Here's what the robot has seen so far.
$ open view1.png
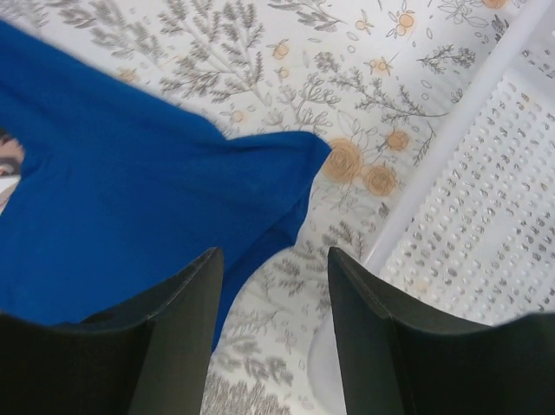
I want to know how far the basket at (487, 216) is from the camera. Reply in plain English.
About 31.4 cm from the camera.

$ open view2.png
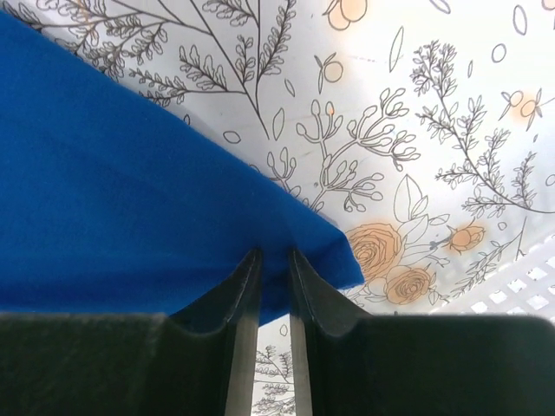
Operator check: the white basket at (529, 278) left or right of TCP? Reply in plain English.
Pretty sure it's right.

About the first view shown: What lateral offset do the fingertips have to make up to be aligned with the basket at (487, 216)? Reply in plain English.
Roughly 19.5 cm right for the basket at (487, 216).

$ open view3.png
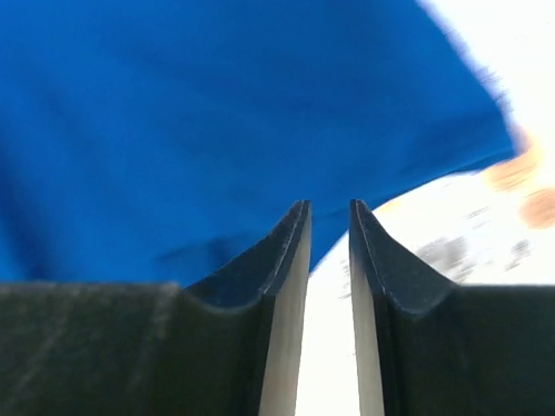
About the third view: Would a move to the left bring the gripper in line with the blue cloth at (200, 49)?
Yes

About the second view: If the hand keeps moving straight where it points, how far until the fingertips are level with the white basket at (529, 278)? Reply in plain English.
About 1.9 cm.

